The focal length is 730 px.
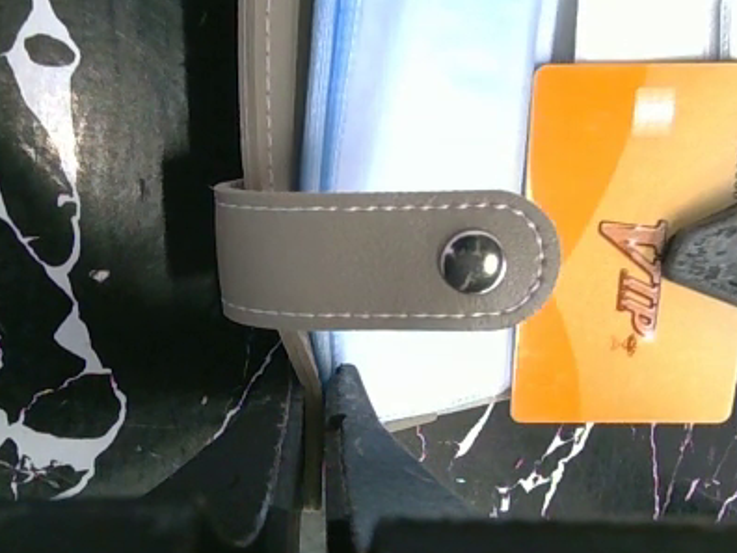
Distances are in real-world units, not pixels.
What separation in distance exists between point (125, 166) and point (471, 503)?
8.0cm

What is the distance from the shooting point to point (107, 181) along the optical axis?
120 mm

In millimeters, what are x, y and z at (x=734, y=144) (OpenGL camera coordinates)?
(80, 29, -164)

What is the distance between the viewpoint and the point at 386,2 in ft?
0.416

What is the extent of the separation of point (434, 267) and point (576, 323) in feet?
0.257

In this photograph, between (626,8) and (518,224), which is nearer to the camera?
(518,224)

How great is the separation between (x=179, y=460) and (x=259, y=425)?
0.020 m

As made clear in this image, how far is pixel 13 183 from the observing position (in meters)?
0.112

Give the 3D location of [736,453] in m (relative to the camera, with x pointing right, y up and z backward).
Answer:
(0.134, -0.065, -0.271)

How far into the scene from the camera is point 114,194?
0.400ft

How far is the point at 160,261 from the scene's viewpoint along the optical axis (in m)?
0.130

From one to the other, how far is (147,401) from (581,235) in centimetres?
10.2

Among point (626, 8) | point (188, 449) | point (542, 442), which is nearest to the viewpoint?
point (188, 449)

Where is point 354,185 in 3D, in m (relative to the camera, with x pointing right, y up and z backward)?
(-0.003, 0.016, -0.132)

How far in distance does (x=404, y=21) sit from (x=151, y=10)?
0.145 feet

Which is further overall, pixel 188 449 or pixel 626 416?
pixel 626 416

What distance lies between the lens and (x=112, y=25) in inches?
4.51

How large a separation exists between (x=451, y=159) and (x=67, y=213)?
0.243 ft

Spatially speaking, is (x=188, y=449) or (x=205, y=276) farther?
(x=205, y=276)

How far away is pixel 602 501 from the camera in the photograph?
0.758 ft

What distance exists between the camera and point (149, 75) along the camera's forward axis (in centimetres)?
12.0

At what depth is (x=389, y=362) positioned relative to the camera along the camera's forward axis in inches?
6.05

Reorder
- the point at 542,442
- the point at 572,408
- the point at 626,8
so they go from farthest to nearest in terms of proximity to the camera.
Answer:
the point at 542,442
the point at 572,408
the point at 626,8
